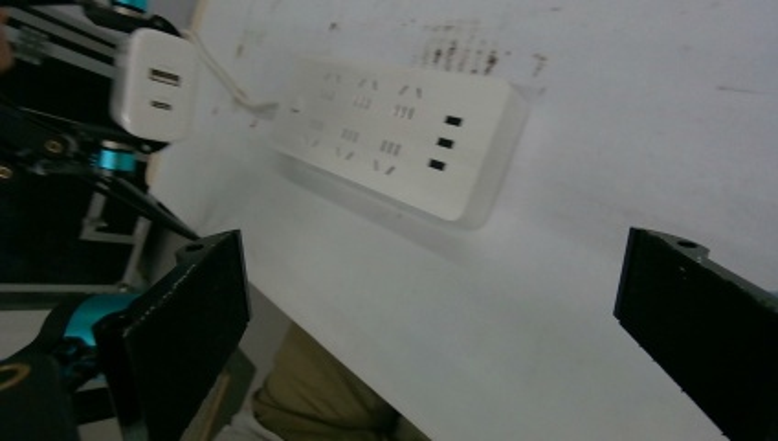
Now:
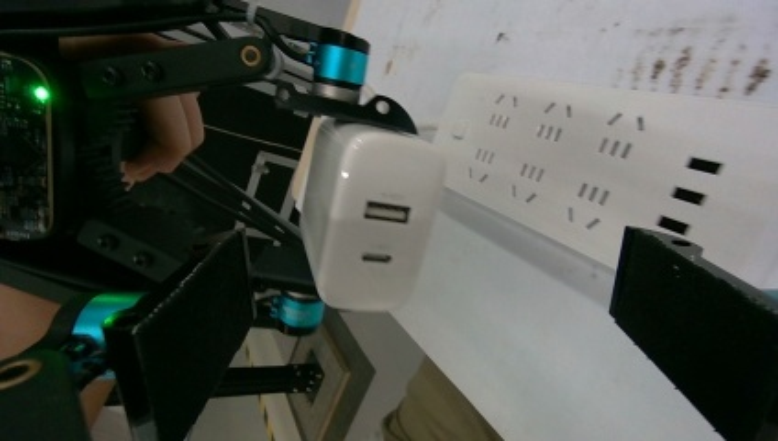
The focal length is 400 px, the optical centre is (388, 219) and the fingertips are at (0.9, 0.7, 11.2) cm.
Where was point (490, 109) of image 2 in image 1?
[321, 85]
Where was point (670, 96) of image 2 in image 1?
[436, 72]
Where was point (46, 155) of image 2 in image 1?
out of view
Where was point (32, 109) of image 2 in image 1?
out of view
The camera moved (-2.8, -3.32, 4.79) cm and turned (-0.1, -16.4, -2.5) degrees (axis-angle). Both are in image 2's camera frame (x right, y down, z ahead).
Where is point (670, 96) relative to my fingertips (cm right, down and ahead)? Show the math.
Match in image 1: (436, 72)
Lens distortion: small
Corrected for the turn = (436, 72) rotated by (0.1, 16.4, 2.5) degrees = (567, 64)
Disparity in x = 567 − 670 = -103 px
Pixels from centre = 567 − 388 = 179 px
Depth = (focal length × move right − pixels from centre × move ahead) ÷ disparity = (400 × (-2.8) − 179 × 4.79) ÷ (-103) = (-1120 − 857.41) ÷ (-103) = -1977.41 ÷ (-103) = 19.2 cm
Right of the camera ≈ 13.7 cm
Down from the camera ≈ -6.0 cm
Offset = (right, down, depth) − fingertips = (13.7, -6.0, 19.2) − (0.9, 0.7, 11.2) = (12.8, -6.7, 8.0) cm
Between the fingers? no
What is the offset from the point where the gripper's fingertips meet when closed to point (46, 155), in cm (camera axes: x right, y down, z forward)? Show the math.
Match in image 1: out of view, so can't triangulate
Depth by eye ≈ 8.6 cm
Right of the camera = (x − centre x) × depth ÷ focal length = (46 − 388) × 8.6 ÷ 400 = -7.4 cm
Down from the camera = (y − centre y) × depth ÷ focal length = (155 − 219) × 8.6 ÷ 400 = -1.4 cm
Offset = (right, down, depth) − fingertips = (-7.4, -1.4, 8.6) − (0.9, 0.7, 11.2) = (-8.3, -2.1, -2.6) cm
Between the fingers? no
